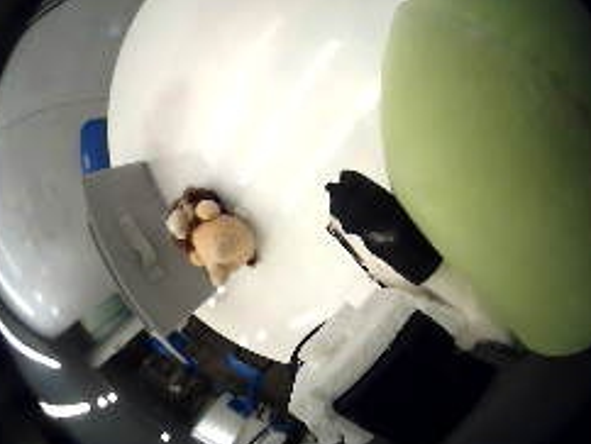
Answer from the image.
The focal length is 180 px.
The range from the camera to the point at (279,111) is 177 millimeters.
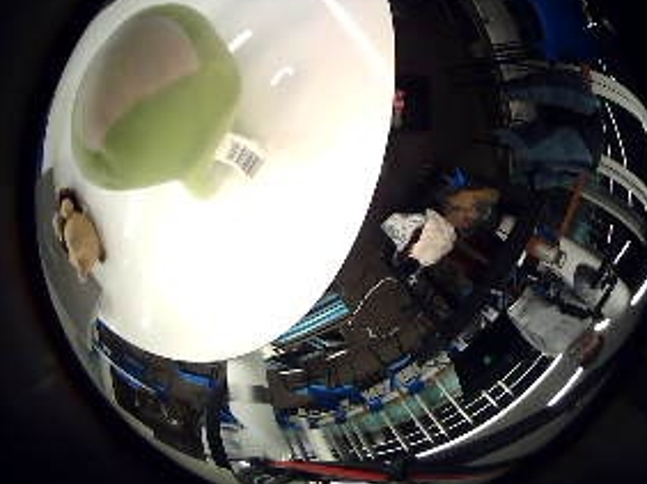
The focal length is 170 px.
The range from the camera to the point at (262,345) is 328 millimeters.
